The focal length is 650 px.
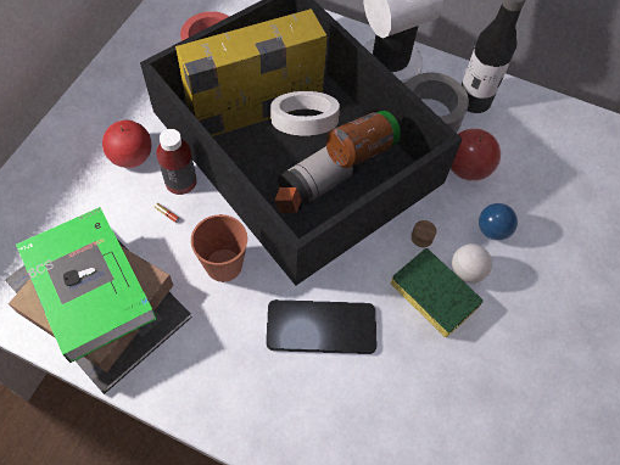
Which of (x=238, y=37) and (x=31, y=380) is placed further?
(x=31, y=380)

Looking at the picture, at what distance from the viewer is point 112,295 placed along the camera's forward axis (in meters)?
0.843

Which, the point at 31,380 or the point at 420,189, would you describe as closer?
the point at 420,189

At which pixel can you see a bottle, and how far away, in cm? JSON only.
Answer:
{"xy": [493, 52], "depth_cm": 99.4}

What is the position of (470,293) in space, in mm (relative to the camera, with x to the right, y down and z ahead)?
(228, 87, 930)

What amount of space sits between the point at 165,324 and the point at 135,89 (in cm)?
44.3

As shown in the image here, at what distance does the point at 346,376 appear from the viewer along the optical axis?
89.3cm

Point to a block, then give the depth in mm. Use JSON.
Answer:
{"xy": [288, 200], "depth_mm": 935}

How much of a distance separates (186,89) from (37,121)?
0.354 m

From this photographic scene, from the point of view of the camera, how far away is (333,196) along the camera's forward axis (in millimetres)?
1025

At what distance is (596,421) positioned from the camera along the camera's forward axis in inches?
34.58

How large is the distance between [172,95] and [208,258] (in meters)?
0.249

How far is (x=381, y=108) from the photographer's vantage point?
3.470ft

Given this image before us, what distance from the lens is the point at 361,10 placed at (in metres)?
1.434

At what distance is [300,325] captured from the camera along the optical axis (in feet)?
3.006

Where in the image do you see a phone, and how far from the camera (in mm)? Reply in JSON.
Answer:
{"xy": [322, 326], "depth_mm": 917}

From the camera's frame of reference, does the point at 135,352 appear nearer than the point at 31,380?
Yes

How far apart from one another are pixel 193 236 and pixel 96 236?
131 mm

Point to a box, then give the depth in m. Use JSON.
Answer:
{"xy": [251, 69], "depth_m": 0.971}

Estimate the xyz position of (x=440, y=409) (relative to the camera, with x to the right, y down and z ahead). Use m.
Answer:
(0.174, 0.237, 0.877)

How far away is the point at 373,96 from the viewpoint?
1.058 meters
